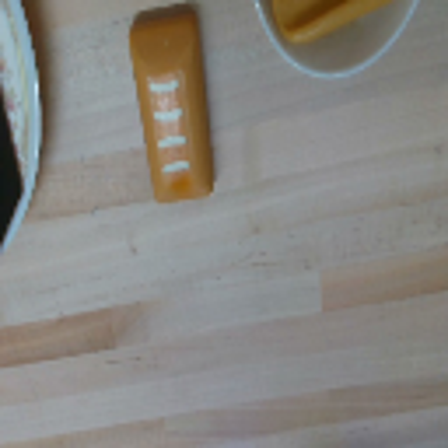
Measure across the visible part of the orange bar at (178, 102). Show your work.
Physical size ≈ 4.1 cm
Endpoints: (141, 107), (203, 99)
Apparent size = √((203 − 141)² + (107 − 99)²) = 63 px
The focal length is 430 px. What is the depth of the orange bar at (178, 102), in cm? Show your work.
Depth = focal length × physical size / apparent size = 430 × 4.1 / 63 = 28.0 cm
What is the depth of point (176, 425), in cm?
40.9
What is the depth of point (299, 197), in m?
0.33
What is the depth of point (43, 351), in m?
0.38
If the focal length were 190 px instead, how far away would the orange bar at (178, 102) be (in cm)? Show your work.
Depth = focal length × physical size / apparent size = 190 × 4.1 / 63 = 12.4 cm
